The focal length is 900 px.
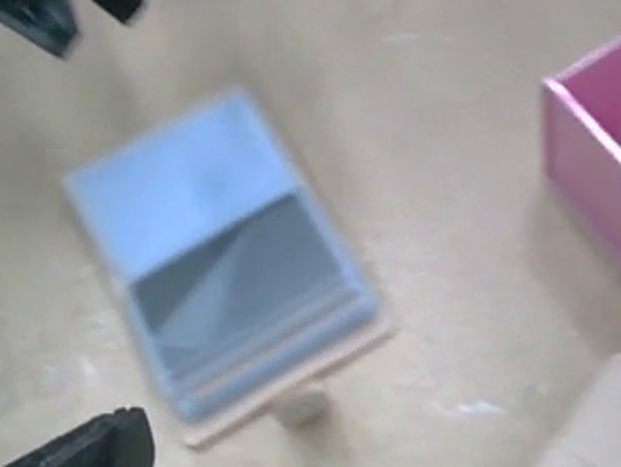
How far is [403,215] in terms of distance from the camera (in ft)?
1.39

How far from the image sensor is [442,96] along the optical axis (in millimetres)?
452

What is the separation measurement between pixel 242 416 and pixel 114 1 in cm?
19.4

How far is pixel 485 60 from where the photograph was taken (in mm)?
457

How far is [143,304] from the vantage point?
0.41 meters

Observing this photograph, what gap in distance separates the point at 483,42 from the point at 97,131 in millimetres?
209

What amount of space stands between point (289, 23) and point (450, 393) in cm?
22.9

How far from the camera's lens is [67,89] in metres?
0.51

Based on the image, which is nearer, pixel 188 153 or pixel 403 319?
pixel 403 319

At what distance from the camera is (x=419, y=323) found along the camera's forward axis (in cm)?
39.7

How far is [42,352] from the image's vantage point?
43.4 centimetres

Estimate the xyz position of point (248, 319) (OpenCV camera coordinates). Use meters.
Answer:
(-0.025, 0.037, 0.387)

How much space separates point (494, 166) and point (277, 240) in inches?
4.35

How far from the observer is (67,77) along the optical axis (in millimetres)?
514

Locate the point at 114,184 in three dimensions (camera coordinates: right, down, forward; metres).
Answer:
(-0.091, -0.023, 0.436)

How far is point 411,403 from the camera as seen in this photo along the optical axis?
0.38m

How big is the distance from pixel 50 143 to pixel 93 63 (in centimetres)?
5.4

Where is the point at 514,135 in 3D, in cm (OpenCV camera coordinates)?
(10.1, -4.8, 43.1)

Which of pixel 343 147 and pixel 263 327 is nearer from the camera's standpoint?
pixel 263 327

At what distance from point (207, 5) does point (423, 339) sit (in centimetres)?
24.1

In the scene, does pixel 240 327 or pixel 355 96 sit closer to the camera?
pixel 240 327
